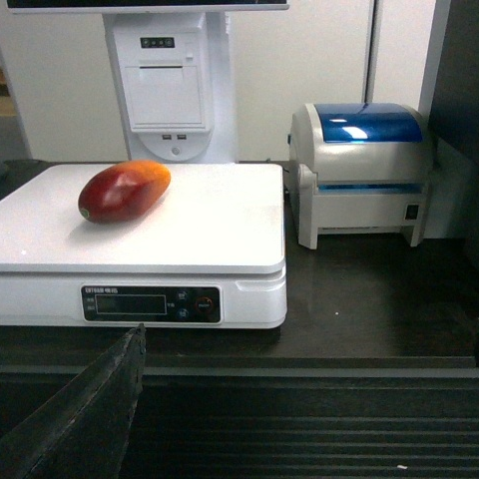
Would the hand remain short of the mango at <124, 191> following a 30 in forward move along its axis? nope
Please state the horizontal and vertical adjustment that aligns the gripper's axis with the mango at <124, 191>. left: 16 cm, then down: 9 cm
